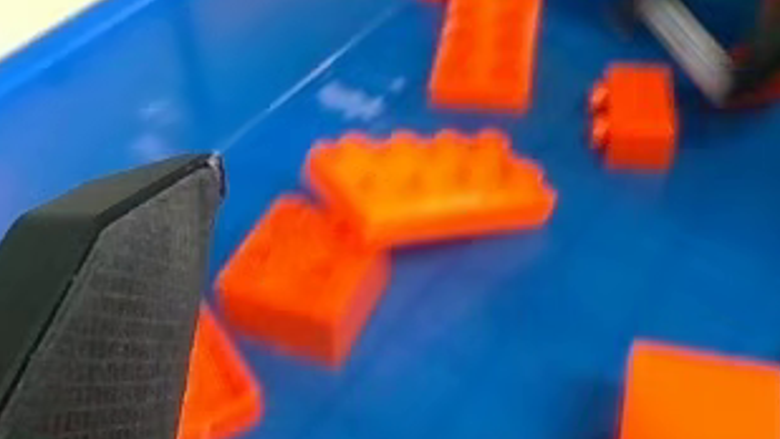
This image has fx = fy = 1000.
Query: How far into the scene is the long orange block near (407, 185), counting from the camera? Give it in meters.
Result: 0.241 m
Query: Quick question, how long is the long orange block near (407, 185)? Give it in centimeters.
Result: 5.8 cm
